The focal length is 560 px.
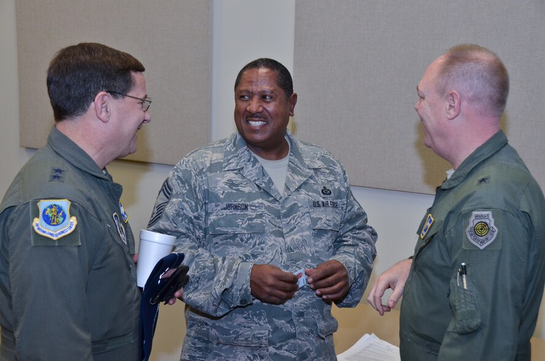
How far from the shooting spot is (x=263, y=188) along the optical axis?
2.09 m

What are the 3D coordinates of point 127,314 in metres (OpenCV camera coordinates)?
(-0.40, 0.37, 1.56)

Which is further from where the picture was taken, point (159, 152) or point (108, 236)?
point (159, 152)

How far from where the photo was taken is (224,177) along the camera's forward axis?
82.0 inches

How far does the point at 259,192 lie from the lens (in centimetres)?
209

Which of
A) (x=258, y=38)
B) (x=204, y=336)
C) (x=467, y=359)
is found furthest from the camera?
(x=258, y=38)

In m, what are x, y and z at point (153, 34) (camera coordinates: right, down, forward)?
(-0.66, -0.81, 3.11)

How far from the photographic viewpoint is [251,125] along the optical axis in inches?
83.7

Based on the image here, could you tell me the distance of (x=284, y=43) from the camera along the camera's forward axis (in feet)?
9.34

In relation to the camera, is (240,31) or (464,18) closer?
(464,18)

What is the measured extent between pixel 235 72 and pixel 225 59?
0.09 meters

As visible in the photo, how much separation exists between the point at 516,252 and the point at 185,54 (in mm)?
2177

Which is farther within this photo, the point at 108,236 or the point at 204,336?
the point at 204,336

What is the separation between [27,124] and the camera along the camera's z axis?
358 cm

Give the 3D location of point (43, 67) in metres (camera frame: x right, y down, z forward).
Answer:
(-1.42, -0.70, 3.49)

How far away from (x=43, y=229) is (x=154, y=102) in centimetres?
194

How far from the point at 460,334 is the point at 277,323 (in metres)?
0.77

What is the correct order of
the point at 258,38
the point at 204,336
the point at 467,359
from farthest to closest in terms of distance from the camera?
the point at 258,38, the point at 204,336, the point at 467,359

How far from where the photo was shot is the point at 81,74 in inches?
59.6

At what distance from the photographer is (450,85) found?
5.31 ft

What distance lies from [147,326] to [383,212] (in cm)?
143

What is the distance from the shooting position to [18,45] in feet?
11.7

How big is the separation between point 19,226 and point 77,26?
2332mm
